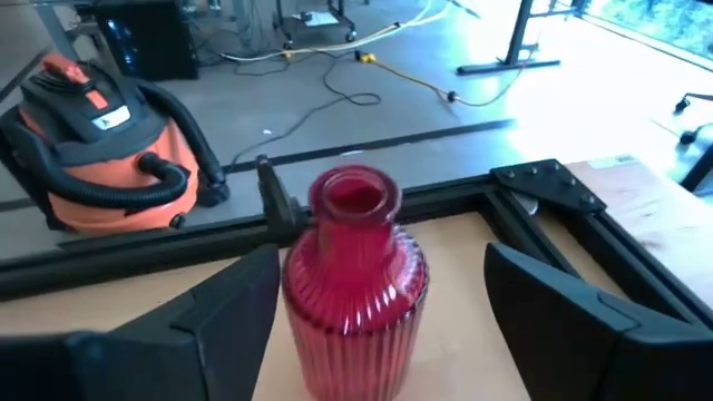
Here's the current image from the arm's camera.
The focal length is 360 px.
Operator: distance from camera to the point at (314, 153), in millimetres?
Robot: 1788 millimetres
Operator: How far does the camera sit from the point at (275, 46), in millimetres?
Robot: 2744 millimetres
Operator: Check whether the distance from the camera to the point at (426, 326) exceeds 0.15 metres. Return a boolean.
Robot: True
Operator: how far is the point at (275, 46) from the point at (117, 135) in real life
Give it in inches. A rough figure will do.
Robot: 75 inches
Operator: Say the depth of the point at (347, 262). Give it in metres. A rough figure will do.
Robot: 0.12 metres
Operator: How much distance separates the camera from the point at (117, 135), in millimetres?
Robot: 1107 millimetres
